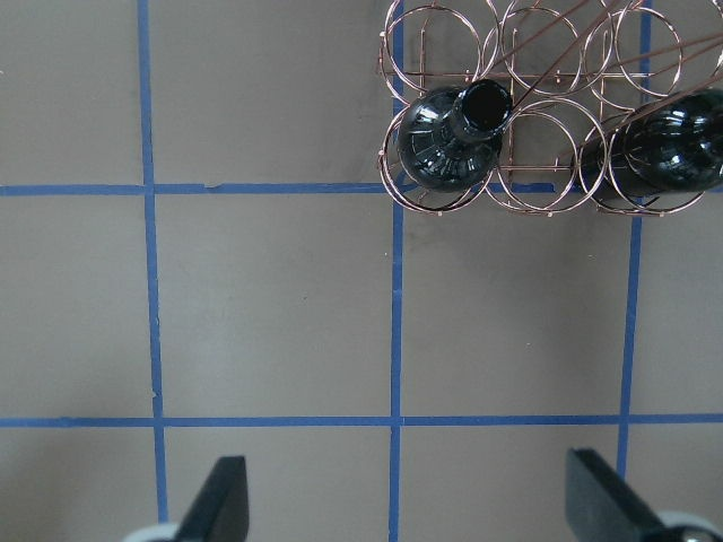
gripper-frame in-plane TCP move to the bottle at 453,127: 4 centimetres right and 13 centimetres up
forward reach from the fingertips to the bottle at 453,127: 14 centimetres
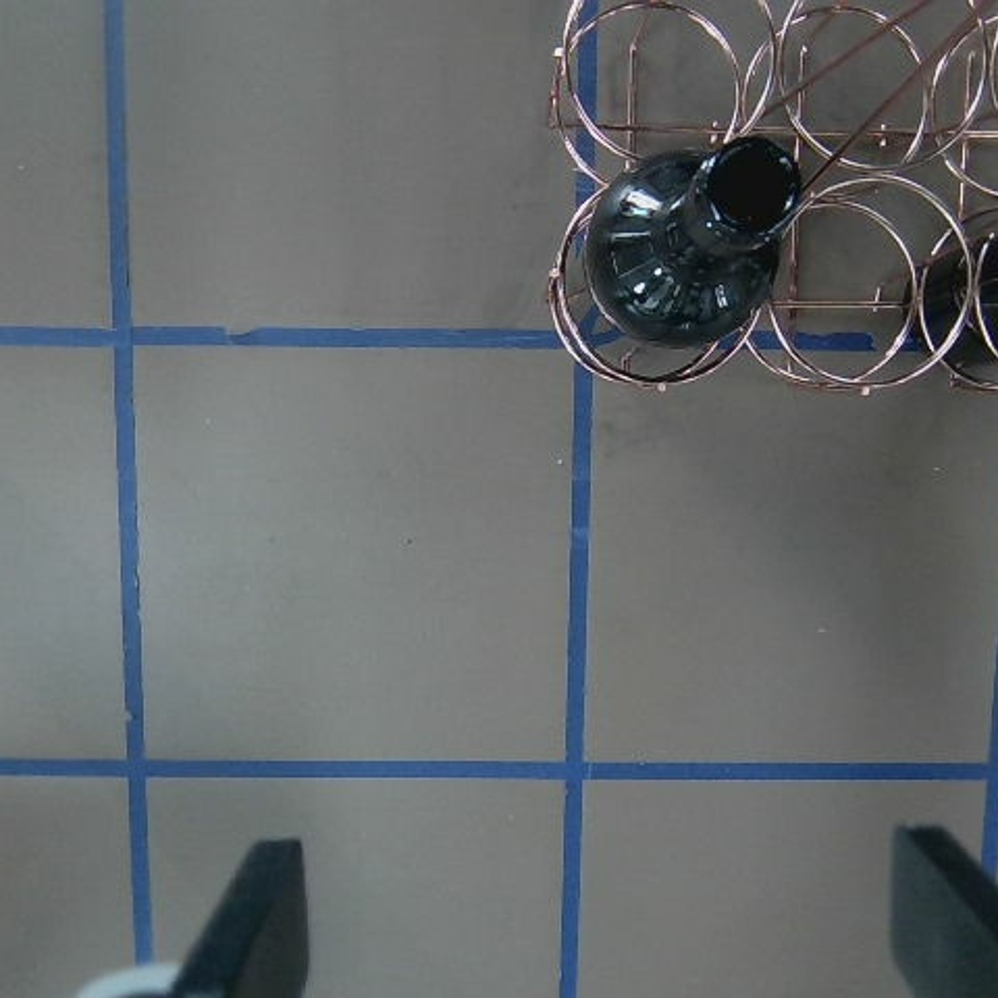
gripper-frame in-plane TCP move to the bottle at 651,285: 3 centimetres right and 12 centimetres up
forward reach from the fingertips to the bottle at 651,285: 19 centimetres
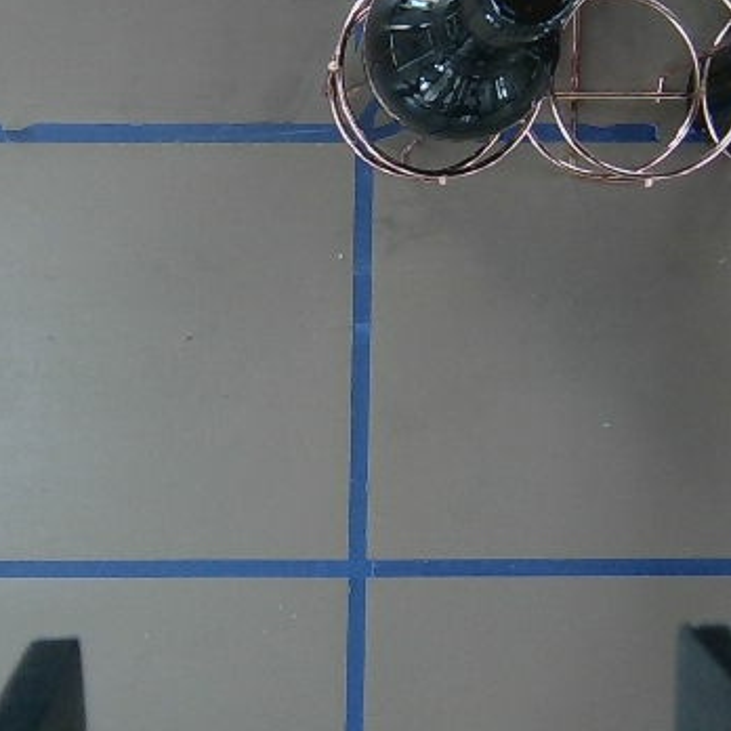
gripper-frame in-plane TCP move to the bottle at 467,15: 4 centimetres right and 13 centimetres up
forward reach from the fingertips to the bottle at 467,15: 13 centimetres
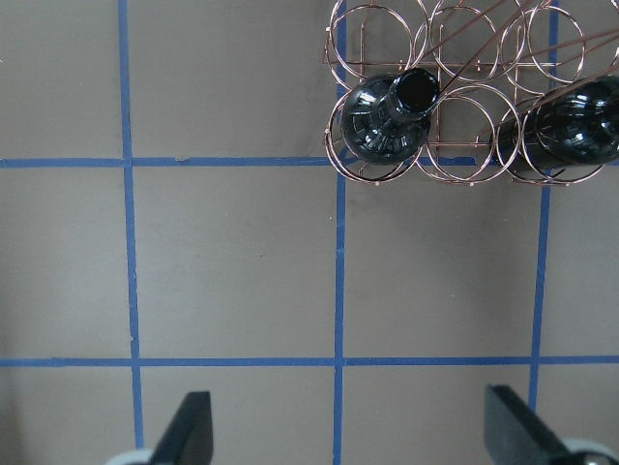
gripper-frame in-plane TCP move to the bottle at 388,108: 4 centimetres right and 13 centimetres up
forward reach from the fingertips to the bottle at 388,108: 14 centimetres
